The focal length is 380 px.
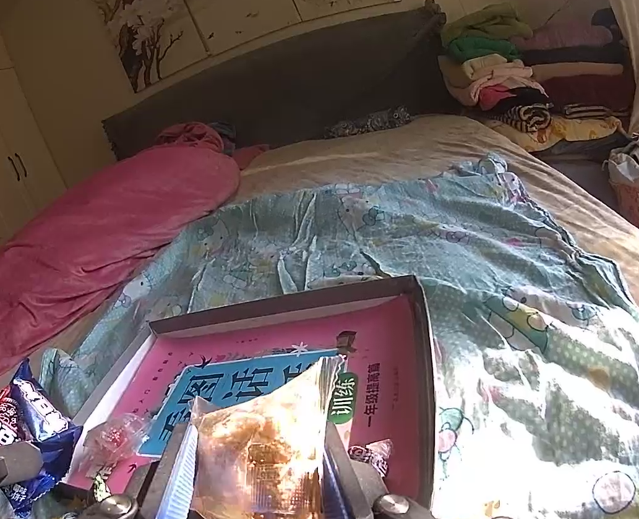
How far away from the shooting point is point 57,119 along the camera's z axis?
2.31m

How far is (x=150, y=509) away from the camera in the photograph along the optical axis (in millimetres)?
62

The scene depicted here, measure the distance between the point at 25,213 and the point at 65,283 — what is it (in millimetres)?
2242

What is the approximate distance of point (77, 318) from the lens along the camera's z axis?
63.9 centimetres

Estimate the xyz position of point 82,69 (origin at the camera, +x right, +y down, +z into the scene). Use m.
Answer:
(-1.616, -1.511, 2.157)

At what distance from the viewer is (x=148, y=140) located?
2.26 metres

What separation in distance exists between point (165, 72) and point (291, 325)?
95.53 inches

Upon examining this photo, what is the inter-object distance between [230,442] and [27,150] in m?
3.17

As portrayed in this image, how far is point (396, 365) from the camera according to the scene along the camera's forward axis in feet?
0.91

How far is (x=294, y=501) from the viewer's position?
8.7 cm

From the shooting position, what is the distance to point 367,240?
549 millimetres

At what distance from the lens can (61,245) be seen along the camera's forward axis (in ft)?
2.23

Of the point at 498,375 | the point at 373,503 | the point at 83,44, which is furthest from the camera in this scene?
the point at 83,44

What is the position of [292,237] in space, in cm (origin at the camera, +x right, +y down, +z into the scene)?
(-4.3, -3.6, 62.0)

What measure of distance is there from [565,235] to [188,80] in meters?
2.31

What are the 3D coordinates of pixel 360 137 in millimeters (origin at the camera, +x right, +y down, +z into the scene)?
(187, -524, 1561)

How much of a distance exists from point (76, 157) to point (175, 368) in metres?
2.83

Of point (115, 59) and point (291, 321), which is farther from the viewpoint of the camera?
point (115, 59)

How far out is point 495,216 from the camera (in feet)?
1.67

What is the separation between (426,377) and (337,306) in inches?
5.14

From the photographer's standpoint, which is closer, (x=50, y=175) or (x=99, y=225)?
(x=99, y=225)

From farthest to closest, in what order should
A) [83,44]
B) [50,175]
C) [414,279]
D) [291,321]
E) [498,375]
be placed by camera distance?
[50,175] → [83,44] → [291,321] → [414,279] → [498,375]

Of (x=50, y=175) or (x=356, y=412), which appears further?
(x=50, y=175)
